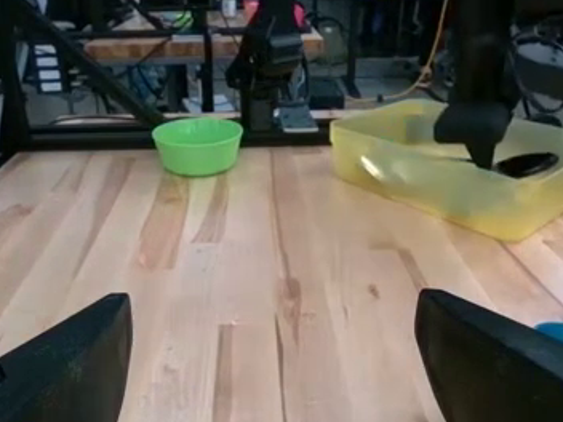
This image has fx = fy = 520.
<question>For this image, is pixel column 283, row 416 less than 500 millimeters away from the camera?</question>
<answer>yes</answer>
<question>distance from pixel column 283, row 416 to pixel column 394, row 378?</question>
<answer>The distance is about 83 millimeters.</answer>
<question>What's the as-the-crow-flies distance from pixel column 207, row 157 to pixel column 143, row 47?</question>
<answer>approx 1189 millimeters</answer>
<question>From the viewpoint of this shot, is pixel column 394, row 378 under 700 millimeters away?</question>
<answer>yes</answer>
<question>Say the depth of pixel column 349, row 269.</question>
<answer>Close to 474 millimeters.</answer>
